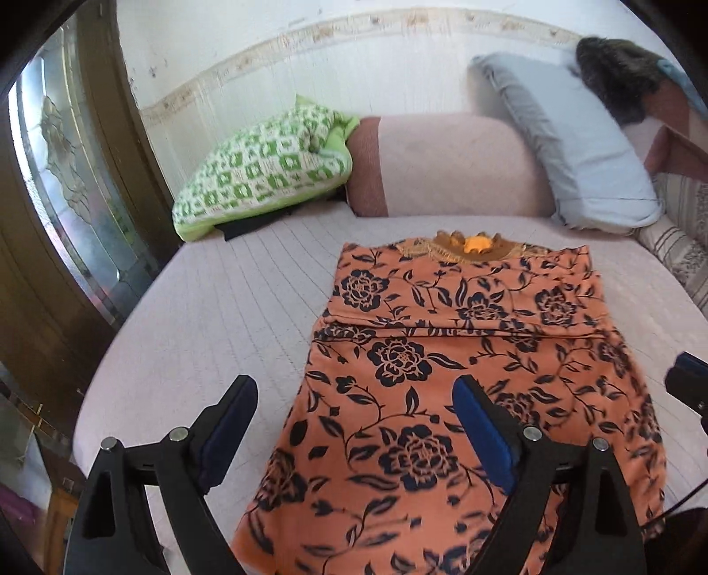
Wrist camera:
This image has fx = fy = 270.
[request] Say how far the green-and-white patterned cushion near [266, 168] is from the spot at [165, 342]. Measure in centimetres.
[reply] From the green-and-white patterned cushion near [266, 168] to the spot at [165, 342] it is 39.3 cm.
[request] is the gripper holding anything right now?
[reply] no, both grippers look open and empty.
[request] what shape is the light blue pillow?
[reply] a long, soft rectangle
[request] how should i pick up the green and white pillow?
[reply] pinch a corner or edge and lift
